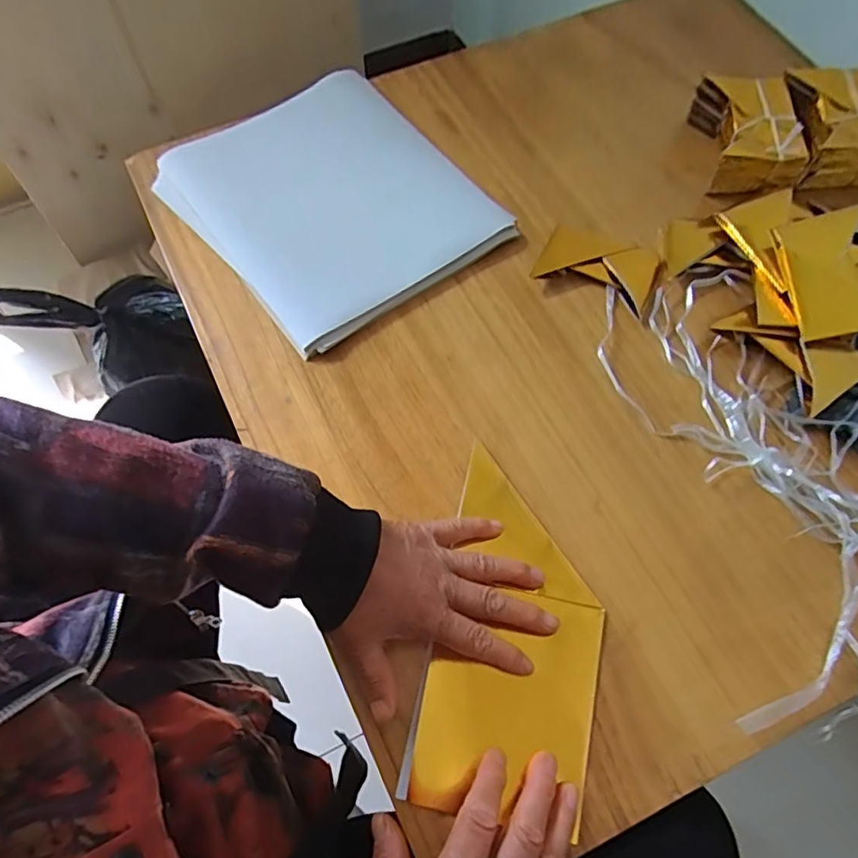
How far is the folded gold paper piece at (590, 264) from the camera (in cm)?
48.1
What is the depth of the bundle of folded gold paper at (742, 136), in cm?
51.9
